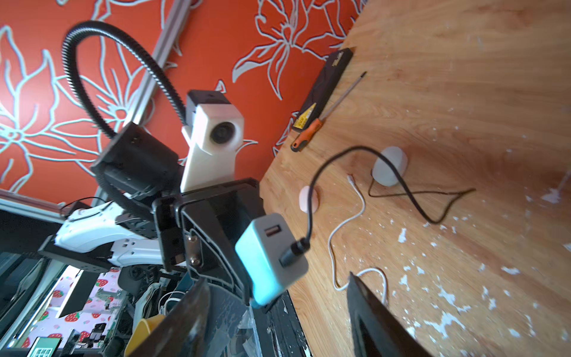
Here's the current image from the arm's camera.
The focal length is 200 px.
| farther from viewpoint pixel (282,17) vs pixel (414,322) | pixel (282,17) |
| farther from viewpoint pixel (200,32) vs pixel (295,82) | pixel (295,82) |
| farther from viewpoint pixel (163,64) vs pixel (292,64) | pixel (292,64) |
| d(pixel (282,17), pixel (295,82)) | 0.176 m |
| pixel (277,186) distance to camera | 0.618 m |
